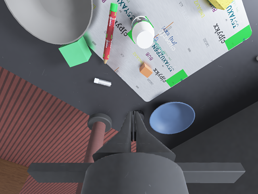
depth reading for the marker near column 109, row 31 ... 34.1 cm
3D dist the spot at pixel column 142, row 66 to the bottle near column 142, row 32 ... 16.3 cm
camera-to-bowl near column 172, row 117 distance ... 53.4 cm
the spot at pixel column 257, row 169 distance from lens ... 40.3 cm
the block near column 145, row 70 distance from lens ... 39.6 cm
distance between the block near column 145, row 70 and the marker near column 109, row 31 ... 13.5 cm
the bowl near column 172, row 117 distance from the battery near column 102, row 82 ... 28.9 cm
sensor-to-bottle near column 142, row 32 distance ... 24.7 cm
